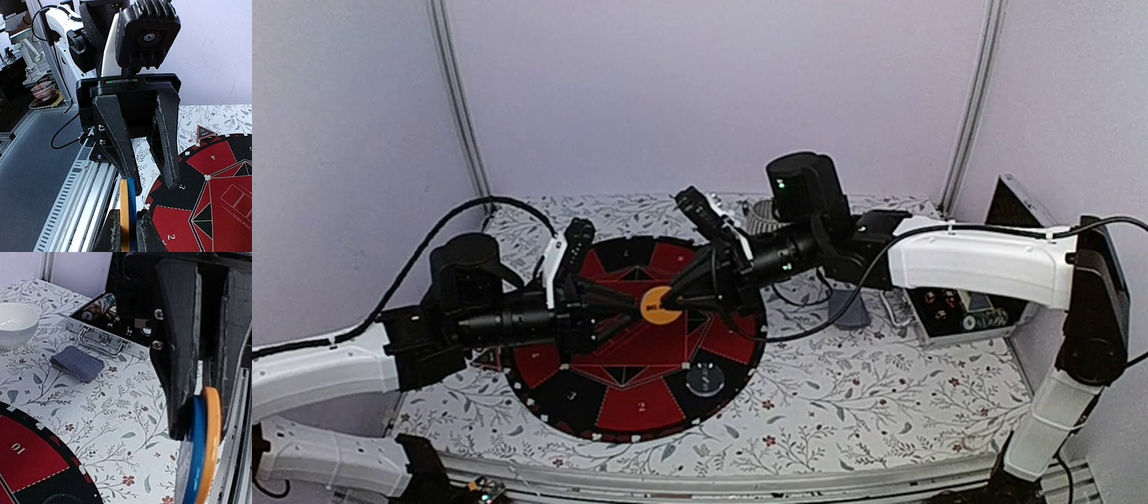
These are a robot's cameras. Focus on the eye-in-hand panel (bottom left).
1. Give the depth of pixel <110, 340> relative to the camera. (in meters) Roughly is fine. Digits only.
0.61
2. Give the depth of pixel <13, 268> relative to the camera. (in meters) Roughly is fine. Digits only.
0.75
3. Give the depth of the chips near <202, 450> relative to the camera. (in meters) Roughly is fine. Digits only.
0.08
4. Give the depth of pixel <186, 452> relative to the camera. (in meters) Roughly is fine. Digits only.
0.10
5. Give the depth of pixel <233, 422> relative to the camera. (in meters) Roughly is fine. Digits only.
0.52
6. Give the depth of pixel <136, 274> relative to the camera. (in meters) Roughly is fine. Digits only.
0.14
